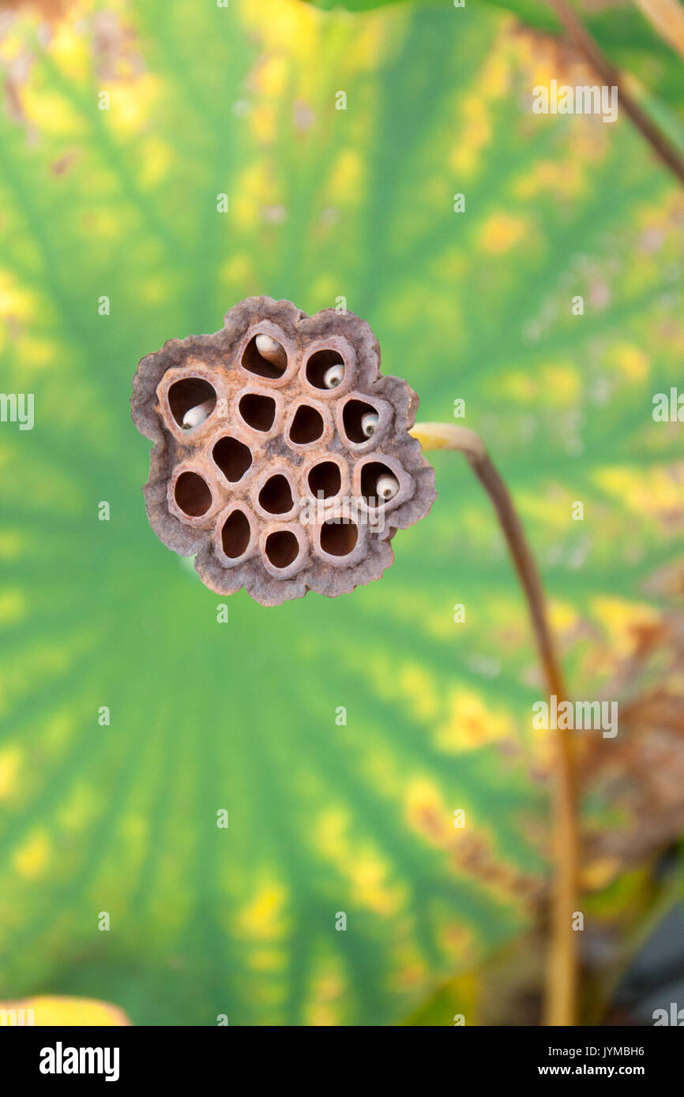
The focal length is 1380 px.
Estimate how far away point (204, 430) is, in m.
0.403
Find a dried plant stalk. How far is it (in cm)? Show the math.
Position in the image: (552, 677)
Endpoints: (473, 431), (574, 1020)
Apparent size = √((574 - 473)² + (1020 - 431)²) = 598 px
Physical size ≈ 22.5 cm
Depth = focal length × physical size / apparent size = 1380 × 22.5 / 598 = 51.9 cm
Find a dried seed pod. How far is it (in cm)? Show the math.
Position in the image: (280, 451)
Endpoints: (203, 337), (366, 581)
Apparent size = √((366 - 203)² + (581 - 337)²) = 293 px
Physical size ≈ 8.5 cm
Depth = focal length × physical size / apparent size = 1380 × 8.5 / 293 = 40.0 cm
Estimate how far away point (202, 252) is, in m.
0.496
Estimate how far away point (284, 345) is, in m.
0.395
